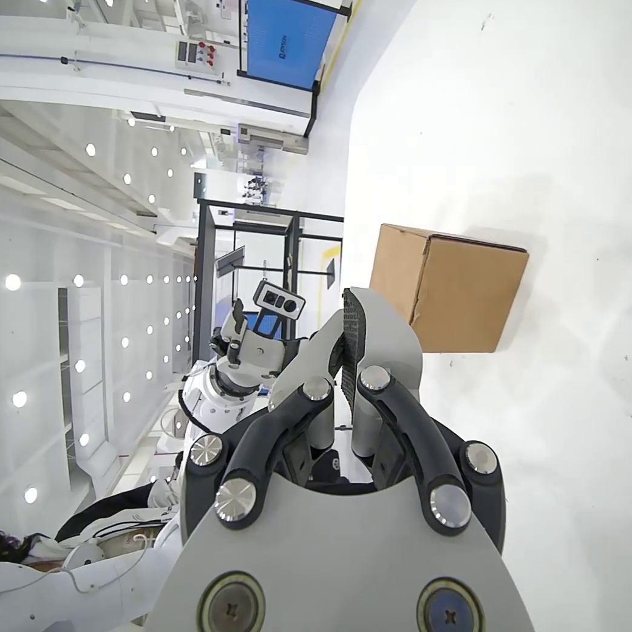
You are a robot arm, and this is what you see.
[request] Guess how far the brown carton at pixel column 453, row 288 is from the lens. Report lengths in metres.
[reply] Approx. 0.197 m
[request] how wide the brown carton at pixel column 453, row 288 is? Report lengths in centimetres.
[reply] Approx. 11.3 cm
